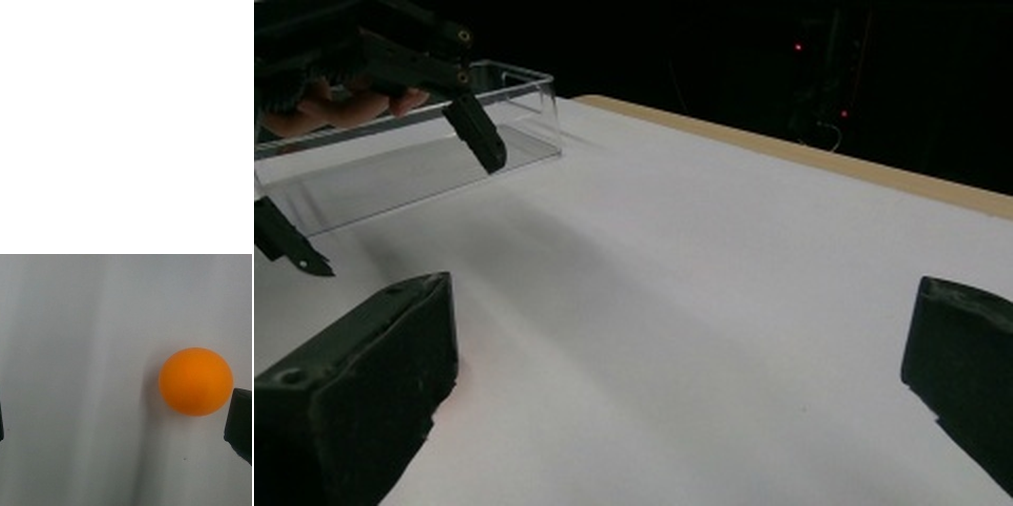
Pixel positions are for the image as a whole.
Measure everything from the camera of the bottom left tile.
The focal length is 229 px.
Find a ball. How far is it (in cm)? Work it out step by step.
Pixel: (195, 380)
Endpoints: (195, 348), (195, 416)
Span in the image = 416 - 348 = 68 px
Real span ≈ 3.9 cm
Distance from the camera = focal length * real span / span in the image = 229 * 3.9 / 68 = 13.1 cm
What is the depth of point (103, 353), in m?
0.173
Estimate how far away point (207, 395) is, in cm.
12.3
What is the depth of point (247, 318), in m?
0.157
